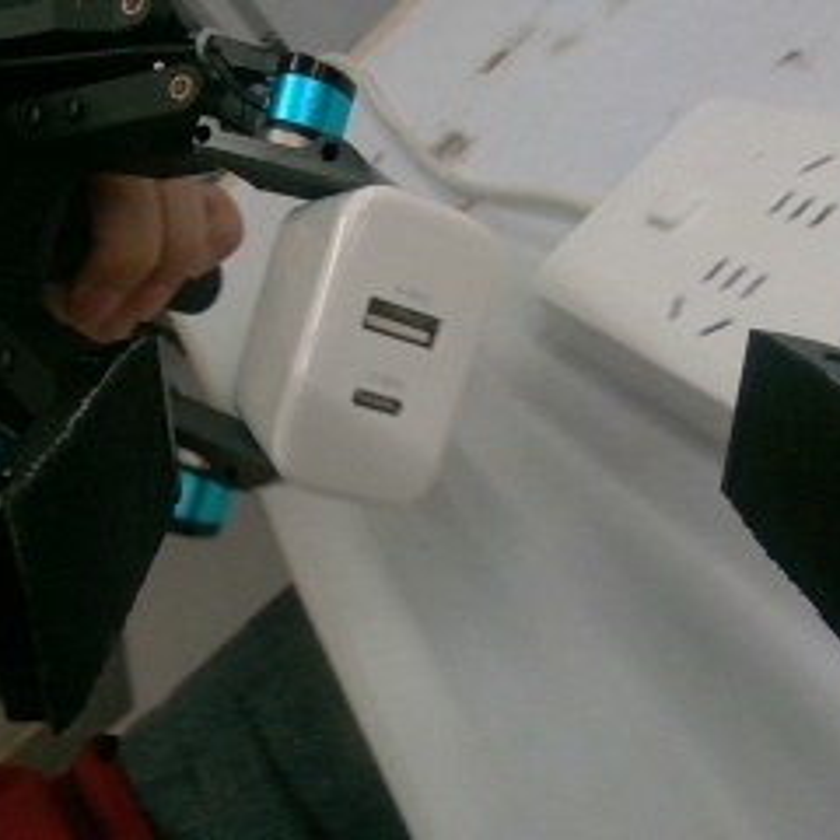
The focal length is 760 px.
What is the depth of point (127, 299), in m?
0.234
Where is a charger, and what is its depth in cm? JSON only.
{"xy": [383, 264], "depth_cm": 13.1}
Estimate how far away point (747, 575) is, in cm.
18.5
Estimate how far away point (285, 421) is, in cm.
13.2
